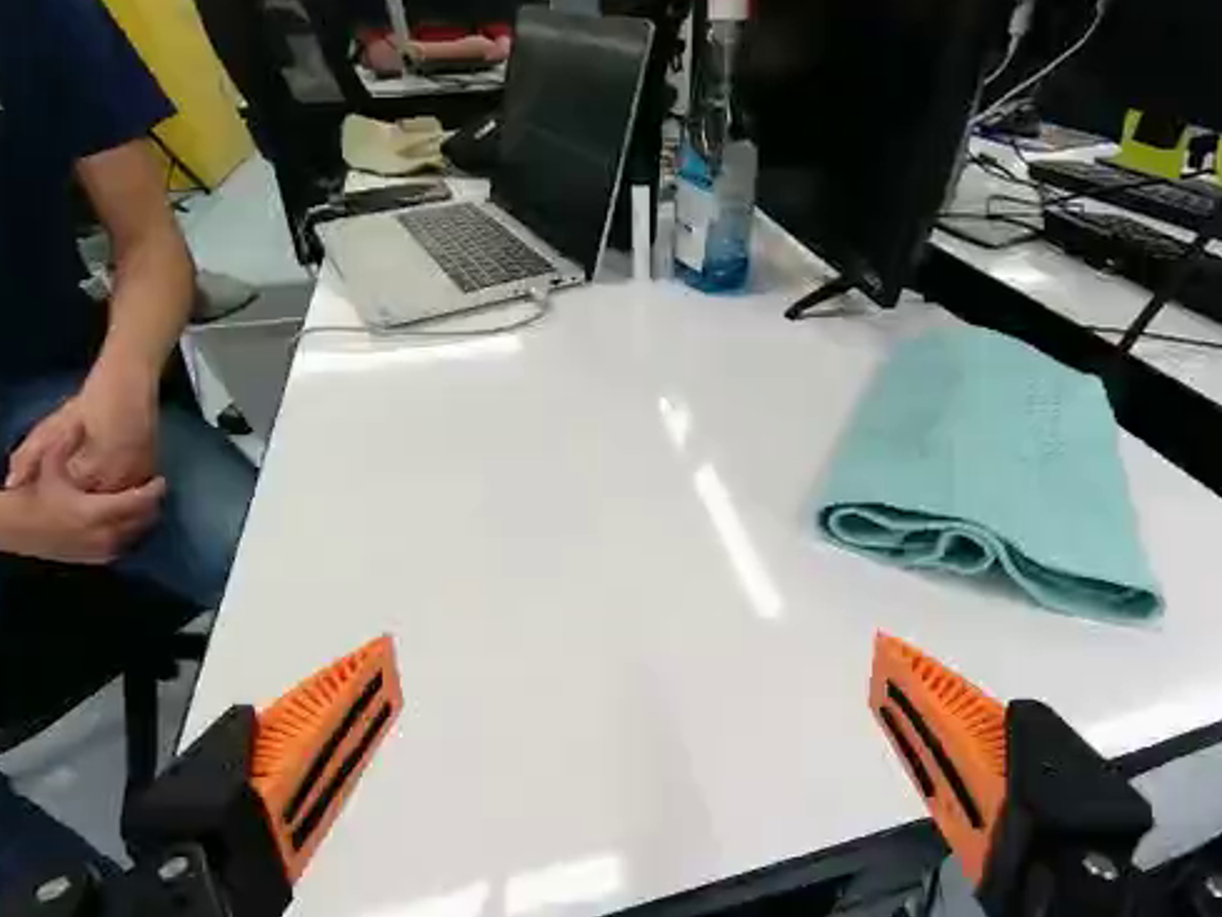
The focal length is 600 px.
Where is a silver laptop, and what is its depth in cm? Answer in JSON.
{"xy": [426, 258], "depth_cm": 64.9}
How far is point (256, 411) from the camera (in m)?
1.665
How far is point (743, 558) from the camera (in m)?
0.334
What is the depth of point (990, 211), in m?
0.763
